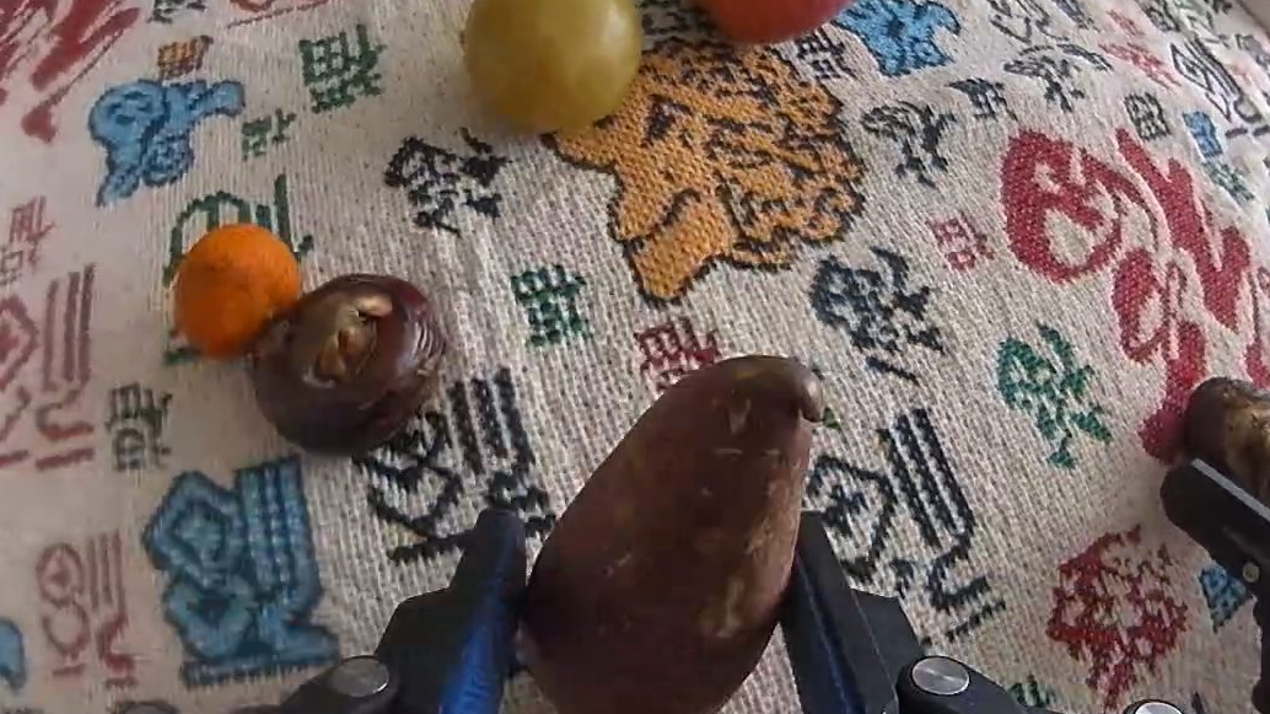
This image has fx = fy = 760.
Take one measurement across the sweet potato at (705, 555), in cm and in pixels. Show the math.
True size ≈ 3.3 cm
Edge pixels: (587, 480), (782, 604)
Size in the image = √((782 − 587)² + (604 − 480)²) = 231 px
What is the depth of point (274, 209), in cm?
19.2
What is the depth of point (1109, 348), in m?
0.197
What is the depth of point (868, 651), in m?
0.081
